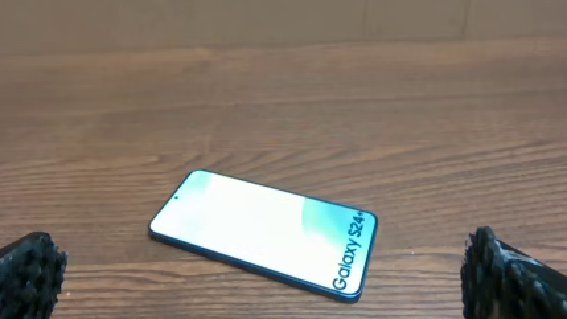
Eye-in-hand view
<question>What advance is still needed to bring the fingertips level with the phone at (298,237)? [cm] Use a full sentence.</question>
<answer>The phone at (298,237) lies ahead of the gripper tips, along the gripper axis, by 15.7 cm.</answer>
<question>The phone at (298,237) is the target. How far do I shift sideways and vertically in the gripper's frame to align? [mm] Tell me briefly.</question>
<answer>Move the gripper 21 mm right and 143 mm down.</answer>
